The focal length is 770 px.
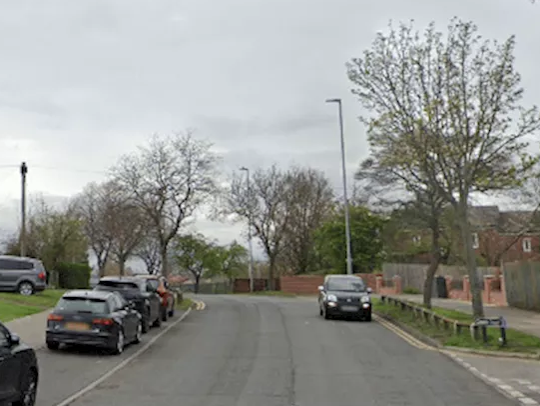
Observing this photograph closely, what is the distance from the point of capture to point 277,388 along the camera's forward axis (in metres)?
14.5

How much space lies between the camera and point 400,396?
13649 millimetres

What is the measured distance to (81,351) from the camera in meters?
20.1

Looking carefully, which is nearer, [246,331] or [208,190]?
[246,331]

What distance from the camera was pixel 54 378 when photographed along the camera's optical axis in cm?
1575

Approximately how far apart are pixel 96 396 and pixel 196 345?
8391 mm

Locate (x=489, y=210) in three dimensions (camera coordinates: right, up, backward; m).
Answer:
(22.20, -0.81, -76.06)

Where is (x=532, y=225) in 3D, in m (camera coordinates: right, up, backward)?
(19.57, -1.72, -55.81)

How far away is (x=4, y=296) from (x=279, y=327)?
42.0 ft

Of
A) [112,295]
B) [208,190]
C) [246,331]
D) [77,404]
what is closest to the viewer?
[77,404]

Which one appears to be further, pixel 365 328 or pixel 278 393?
pixel 365 328

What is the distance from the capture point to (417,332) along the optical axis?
25.8 m

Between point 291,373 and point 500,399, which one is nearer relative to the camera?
point 500,399

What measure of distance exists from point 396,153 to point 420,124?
1.61 metres

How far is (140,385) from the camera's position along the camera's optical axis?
14897 millimetres

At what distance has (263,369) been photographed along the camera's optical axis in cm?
1699

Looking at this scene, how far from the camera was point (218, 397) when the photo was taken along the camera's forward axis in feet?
44.1

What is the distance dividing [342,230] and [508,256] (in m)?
16.5

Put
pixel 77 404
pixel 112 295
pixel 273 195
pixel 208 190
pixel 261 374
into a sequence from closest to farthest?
1. pixel 77 404
2. pixel 261 374
3. pixel 112 295
4. pixel 208 190
5. pixel 273 195

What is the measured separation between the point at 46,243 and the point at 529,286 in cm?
3949

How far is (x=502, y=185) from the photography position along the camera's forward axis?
24.4 meters

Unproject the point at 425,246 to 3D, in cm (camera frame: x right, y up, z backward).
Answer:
(1375, -384, -6714)

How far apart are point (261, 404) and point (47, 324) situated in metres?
8.49
